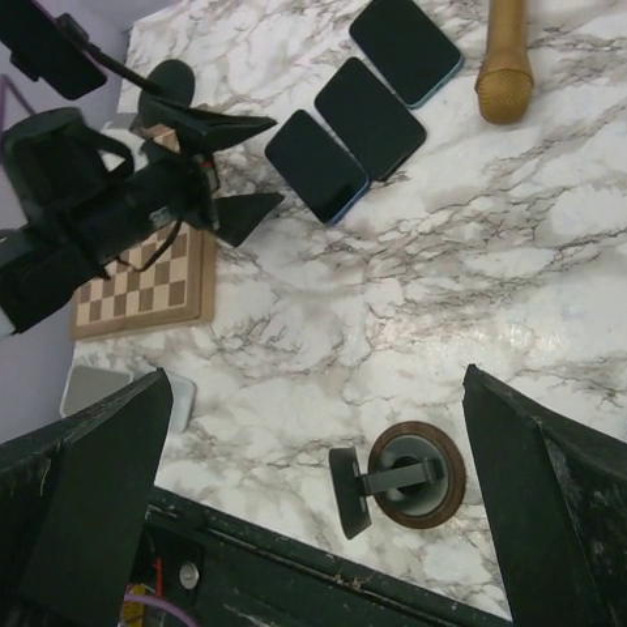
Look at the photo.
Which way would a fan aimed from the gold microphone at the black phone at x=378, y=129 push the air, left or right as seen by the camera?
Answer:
left
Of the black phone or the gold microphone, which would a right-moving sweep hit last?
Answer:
the gold microphone
